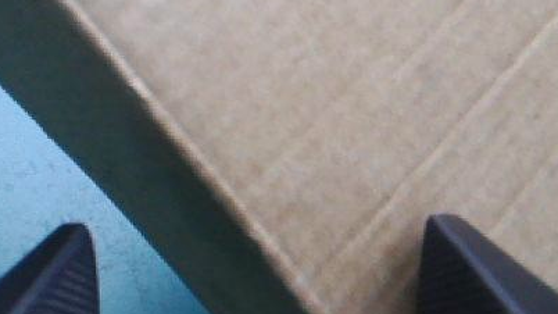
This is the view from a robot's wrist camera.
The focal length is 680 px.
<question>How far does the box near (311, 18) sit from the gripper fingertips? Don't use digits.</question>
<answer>forty-four millimetres</answer>
